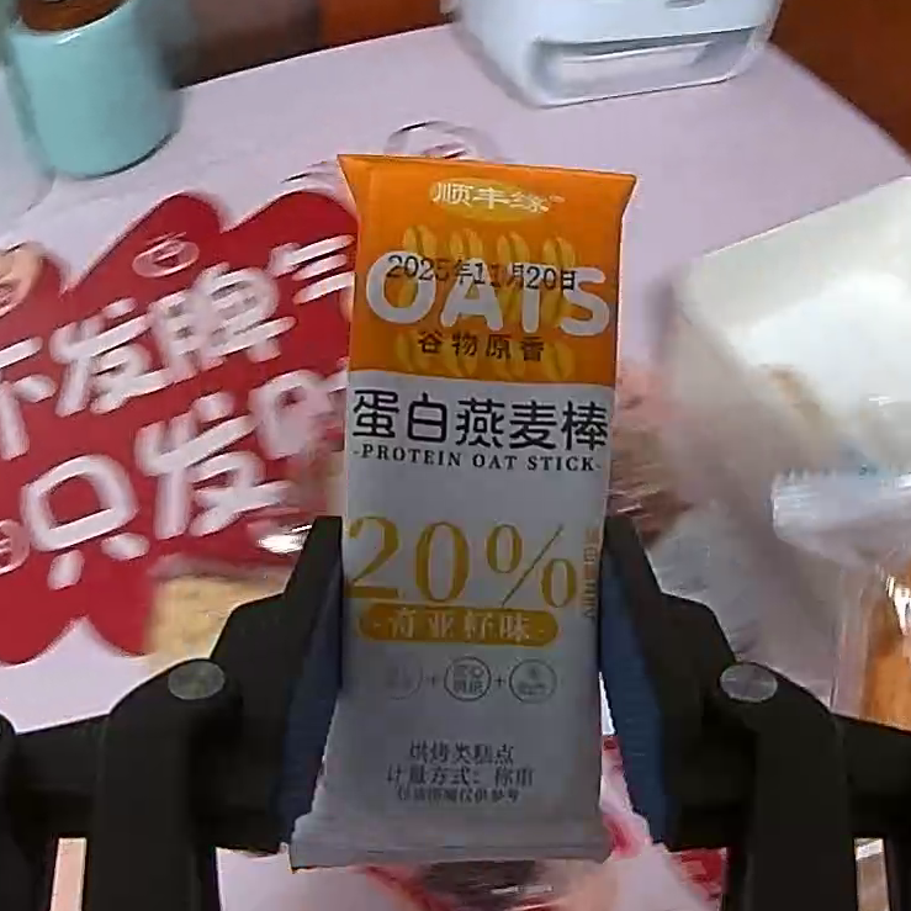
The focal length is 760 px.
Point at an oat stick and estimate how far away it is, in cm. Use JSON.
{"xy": [485, 475], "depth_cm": 11.2}
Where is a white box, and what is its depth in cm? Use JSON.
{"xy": [898, 314], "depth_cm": 47.9}
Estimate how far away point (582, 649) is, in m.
0.106
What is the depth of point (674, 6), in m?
0.521
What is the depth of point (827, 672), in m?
0.328
